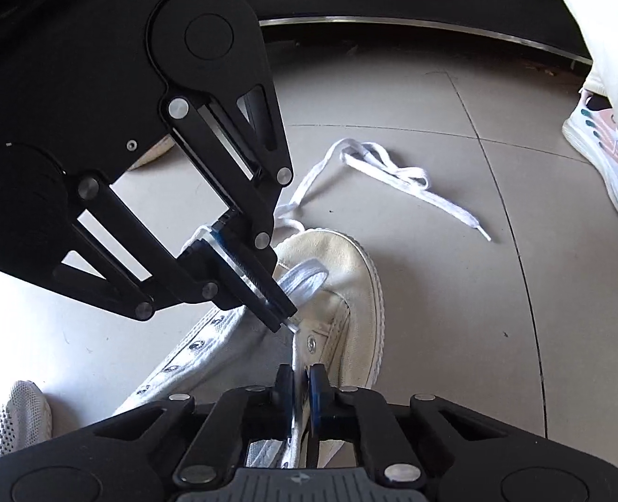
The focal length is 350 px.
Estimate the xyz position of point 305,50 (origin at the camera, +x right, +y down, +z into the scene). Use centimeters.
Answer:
(-0.7, -39.1, 59.8)

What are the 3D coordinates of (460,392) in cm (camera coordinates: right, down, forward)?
(9.7, 8.7, 19.2)

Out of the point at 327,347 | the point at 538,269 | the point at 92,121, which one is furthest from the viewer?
the point at 538,269

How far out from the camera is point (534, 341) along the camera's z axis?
0.688 feet

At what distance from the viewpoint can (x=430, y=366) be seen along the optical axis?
0.677ft

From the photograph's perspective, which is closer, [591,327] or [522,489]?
[522,489]

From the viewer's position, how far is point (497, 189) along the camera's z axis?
12.37 inches

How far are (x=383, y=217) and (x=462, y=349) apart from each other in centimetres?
12.9

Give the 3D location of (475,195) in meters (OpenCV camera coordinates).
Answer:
(0.160, -0.057, 0.308)

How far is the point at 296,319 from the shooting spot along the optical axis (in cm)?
17.2

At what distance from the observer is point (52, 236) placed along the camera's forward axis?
102 millimetres

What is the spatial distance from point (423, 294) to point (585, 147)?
34.8cm

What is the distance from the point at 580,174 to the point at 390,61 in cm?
36.6

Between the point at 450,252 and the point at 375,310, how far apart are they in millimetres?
121

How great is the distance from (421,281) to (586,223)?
0.743ft

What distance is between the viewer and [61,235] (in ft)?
0.34

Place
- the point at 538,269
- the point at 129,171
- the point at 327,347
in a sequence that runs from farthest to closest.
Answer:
the point at 129,171
the point at 538,269
the point at 327,347

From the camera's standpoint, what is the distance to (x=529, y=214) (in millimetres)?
291

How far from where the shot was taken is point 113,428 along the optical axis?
0.205 feet

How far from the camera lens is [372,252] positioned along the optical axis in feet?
0.88

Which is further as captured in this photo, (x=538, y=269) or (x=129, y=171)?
(x=129, y=171)

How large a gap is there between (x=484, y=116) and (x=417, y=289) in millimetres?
323

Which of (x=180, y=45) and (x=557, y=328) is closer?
(x=180, y=45)
